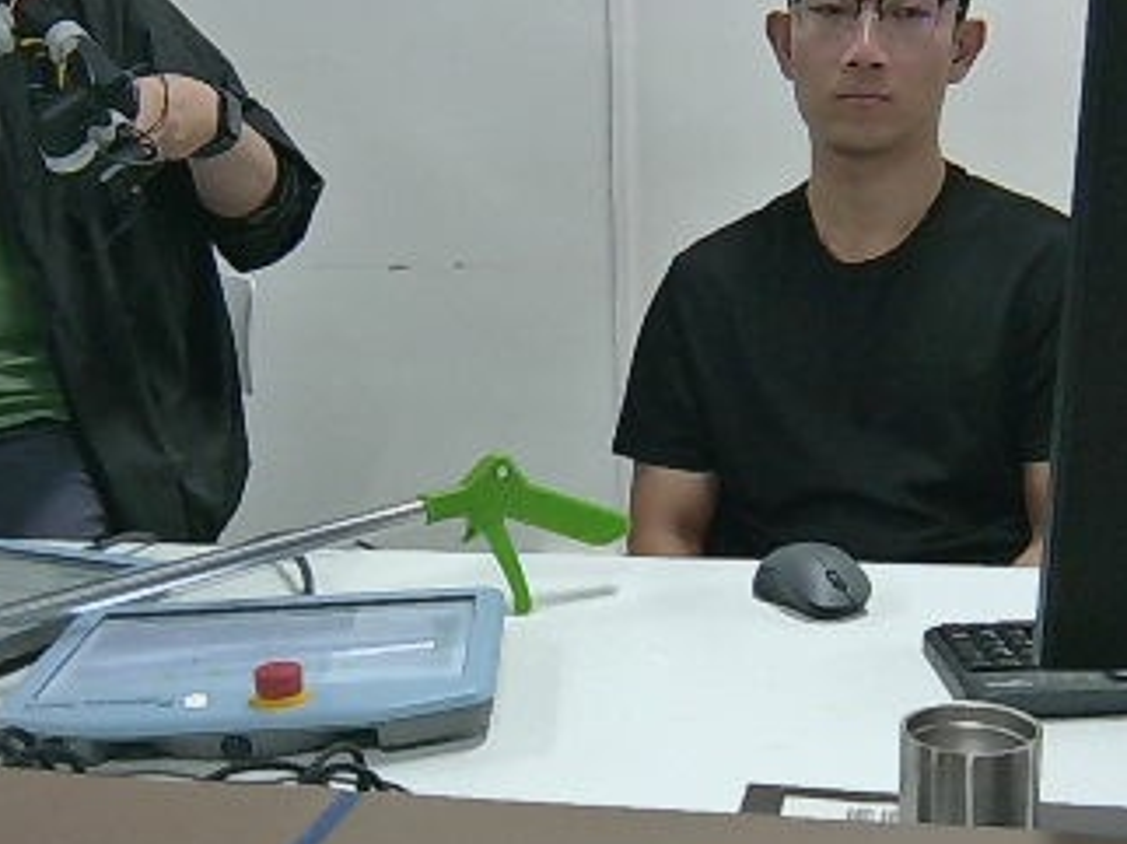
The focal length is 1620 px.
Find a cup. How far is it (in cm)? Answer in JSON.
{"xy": [971, 754], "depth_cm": 64.0}
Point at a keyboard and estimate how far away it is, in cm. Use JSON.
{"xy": [985, 663], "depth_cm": 102.2}
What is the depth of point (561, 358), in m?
2.533
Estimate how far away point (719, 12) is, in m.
2.375
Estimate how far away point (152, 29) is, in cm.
173.0
